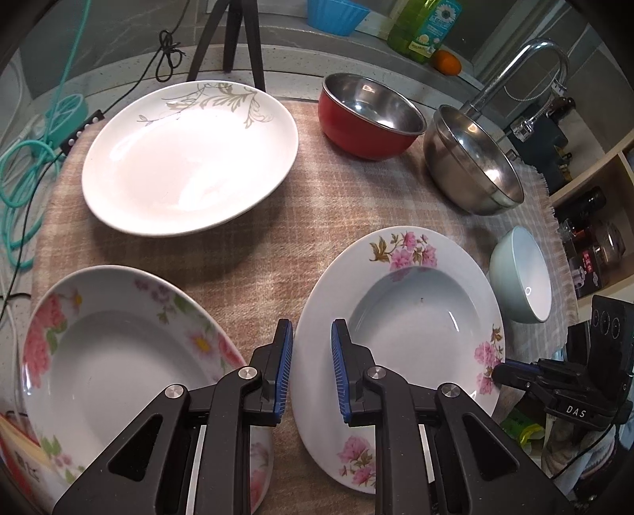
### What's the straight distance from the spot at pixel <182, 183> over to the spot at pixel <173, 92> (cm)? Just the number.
11.0

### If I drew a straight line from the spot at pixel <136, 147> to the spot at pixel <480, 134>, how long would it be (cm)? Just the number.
38.6

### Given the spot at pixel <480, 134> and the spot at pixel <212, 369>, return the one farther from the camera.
spot at pixel <480, 134>

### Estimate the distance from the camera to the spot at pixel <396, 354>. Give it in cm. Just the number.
15.2

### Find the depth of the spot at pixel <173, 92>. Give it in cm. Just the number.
16.4

